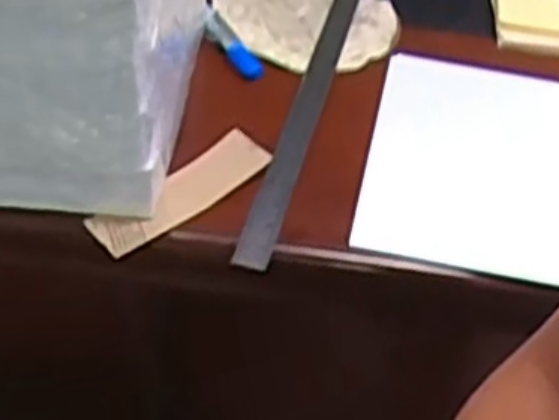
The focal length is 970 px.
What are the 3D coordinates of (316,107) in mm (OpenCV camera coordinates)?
(34, -94, 882)

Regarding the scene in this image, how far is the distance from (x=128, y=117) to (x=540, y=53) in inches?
19.03

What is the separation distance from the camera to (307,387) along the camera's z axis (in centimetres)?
95.8

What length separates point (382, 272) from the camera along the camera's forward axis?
792mm

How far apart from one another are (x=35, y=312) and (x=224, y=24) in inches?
12.73

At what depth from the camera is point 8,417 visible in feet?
3.565

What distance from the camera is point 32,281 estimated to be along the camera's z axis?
86.4 cm

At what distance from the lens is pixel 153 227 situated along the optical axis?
0.779m

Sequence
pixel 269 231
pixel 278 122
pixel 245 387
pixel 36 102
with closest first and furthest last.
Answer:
pixel 36 102 → pixel 269 231 → pixel 278 122 → pixel 245 387

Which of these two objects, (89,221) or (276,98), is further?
(276,98)

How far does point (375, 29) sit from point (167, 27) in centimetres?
27.1

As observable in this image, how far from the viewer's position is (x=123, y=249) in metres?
0.781

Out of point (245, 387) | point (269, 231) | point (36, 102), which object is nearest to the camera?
point (36, 102)

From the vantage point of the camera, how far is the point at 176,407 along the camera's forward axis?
0.995 m

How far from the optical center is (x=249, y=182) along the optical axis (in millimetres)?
816

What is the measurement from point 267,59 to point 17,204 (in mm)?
279

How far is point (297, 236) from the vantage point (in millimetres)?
779

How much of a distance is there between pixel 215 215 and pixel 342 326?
0.160m

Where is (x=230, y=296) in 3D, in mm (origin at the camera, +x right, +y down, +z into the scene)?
(-42, 74, 834)

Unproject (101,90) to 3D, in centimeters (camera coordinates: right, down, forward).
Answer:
(-12.7, -8.5, 69.2)

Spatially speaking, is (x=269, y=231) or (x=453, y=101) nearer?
(x=269, y=231)

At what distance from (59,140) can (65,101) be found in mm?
39

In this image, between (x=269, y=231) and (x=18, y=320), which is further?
(x=18, y=320)
